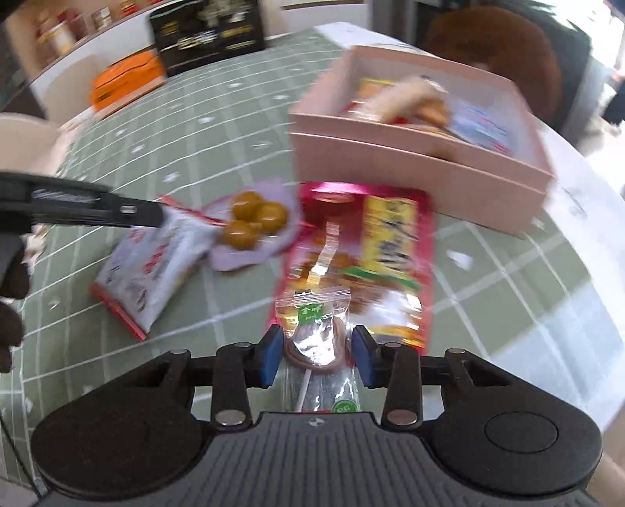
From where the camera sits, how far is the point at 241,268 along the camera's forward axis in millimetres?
201

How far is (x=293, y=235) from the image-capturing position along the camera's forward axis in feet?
0.699

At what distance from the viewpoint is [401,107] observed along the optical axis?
0.256 meters

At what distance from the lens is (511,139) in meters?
0.234

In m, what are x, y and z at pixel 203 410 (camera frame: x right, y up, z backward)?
(-0.068, -0.087, -0.149)

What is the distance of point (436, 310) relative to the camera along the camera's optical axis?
17.6cm

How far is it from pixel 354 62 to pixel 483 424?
0.364 metres

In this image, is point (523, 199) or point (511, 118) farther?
point (511, 118)

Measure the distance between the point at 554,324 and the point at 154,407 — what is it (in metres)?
0.239

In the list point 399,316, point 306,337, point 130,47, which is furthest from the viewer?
point 130,47

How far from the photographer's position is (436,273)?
19.0 centimetres

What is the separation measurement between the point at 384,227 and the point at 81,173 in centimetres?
41.8

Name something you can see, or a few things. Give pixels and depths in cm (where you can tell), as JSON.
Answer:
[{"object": "red-and-yellow snack bag", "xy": [371, 254], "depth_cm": 18.2}, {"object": "orange box", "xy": [129, 84], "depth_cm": 38.7}, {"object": "clear wrapped lollipop", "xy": [318, 343]}, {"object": "pink box", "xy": [410, 171], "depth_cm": 19.5}, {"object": "black box", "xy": [206, 33], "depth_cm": 41.3}]

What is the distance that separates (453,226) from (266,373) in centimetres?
18.4

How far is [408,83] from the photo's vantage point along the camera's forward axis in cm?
25.8

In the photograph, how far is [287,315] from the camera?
13.6 centimetres

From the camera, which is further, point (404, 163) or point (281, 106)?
point (281, 106)

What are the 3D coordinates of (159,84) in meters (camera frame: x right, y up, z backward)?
(-0.311, 0.356, -0.433)
